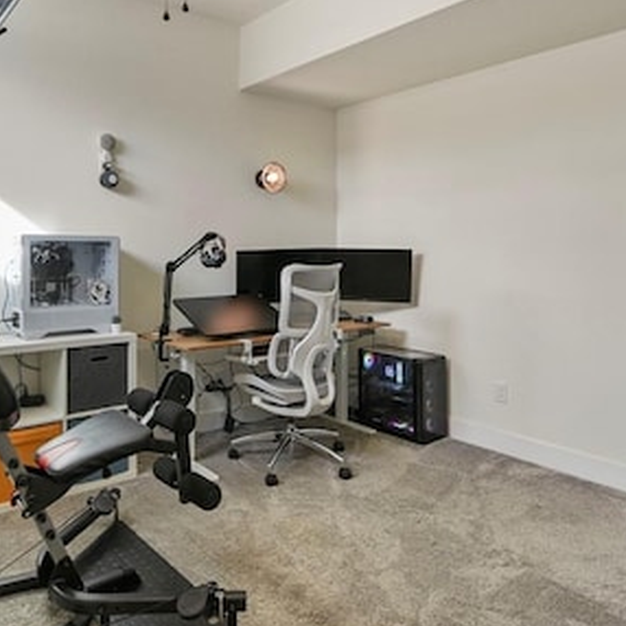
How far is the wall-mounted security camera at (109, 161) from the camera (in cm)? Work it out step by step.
Edge pixels: (109, 133), (109, 189)
Actual size ≈ 36.0 cm
Size in pixels = 189 - 133 = 56 px
Focal length ≈ 560 px
Depth = focal length * actual size / size in pixels = 560 * 36.0 / 56 = 360.0 cm
